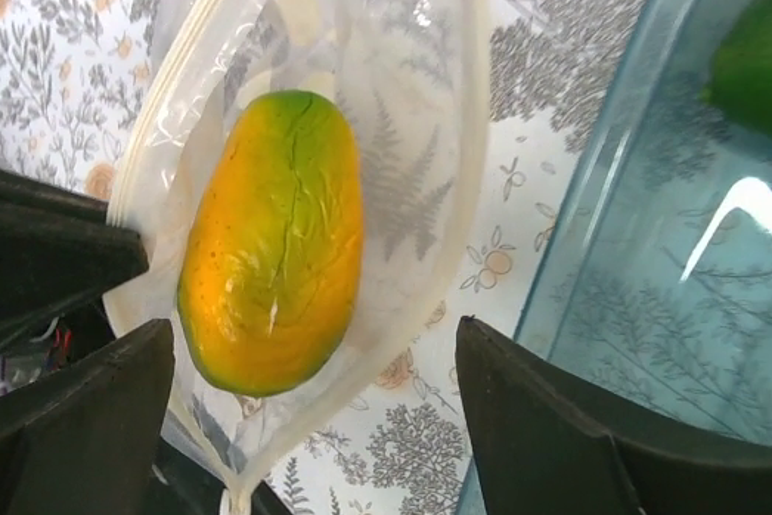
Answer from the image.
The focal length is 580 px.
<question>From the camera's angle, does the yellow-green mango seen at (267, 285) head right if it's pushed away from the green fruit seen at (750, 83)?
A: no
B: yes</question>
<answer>A</answer>
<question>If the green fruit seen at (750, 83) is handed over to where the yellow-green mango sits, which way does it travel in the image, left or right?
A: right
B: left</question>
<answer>B</answer>
